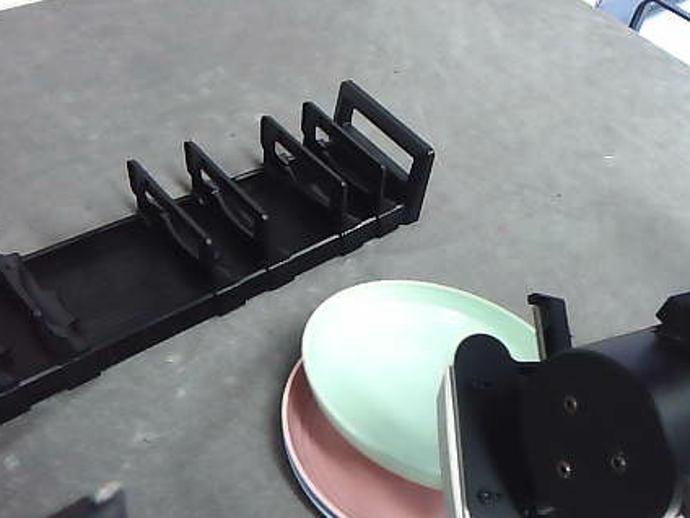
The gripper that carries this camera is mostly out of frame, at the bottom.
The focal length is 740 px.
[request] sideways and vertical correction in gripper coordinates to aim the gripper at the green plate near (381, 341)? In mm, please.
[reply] 20 mm left / 133 mm down.
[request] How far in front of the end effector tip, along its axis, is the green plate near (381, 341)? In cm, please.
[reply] Around 40.5 cm.
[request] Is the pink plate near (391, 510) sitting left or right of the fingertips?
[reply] Left.
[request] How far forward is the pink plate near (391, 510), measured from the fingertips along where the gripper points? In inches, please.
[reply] Around 12.0 in.
